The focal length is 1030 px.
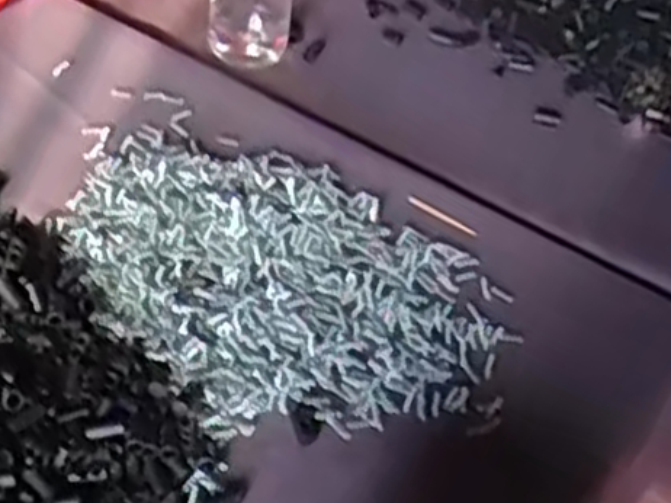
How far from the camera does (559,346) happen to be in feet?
1.878

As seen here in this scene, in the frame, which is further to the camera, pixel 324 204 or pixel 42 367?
pixel 324 204

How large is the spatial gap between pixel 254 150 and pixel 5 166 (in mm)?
156

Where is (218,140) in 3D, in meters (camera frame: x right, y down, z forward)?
(-0.075, -0.070, 0.651)

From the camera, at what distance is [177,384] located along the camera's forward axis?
500 millimetres

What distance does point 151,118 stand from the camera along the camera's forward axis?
25.98 inches

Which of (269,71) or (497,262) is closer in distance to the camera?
(497,262)

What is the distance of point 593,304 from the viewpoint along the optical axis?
597 mm

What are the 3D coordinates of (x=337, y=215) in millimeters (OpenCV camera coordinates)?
(1, -21, 616)

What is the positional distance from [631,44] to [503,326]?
0.293 metres

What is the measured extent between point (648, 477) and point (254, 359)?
338 millimetres

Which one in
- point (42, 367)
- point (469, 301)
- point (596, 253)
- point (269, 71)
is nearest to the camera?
point (42, 367)

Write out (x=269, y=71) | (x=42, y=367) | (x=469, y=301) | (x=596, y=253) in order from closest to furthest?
(x=42, y=367)
(x=469, y=301)
(x=596, y=253)
(x=269, y=71)

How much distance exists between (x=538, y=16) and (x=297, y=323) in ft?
1.227

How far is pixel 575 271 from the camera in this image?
0.622 m

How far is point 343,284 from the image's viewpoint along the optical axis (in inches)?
22.82

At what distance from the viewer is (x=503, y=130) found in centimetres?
72.5

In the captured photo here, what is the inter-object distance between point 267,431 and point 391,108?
11.60 inches

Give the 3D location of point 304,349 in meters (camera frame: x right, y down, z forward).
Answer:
(-0.017, 0.052, 0.542)

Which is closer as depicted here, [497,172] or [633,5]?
[497,172]

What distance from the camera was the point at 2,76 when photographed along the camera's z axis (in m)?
0.674

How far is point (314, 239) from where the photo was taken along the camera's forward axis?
1.964ft

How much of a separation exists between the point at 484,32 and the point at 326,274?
307 mm
